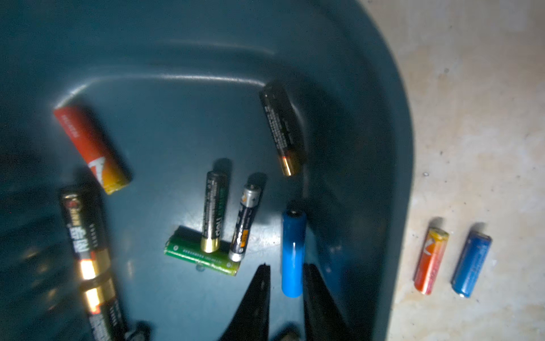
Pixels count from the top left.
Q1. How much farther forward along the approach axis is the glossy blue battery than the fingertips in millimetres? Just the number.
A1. 16

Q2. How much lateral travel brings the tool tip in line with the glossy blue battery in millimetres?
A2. right 8

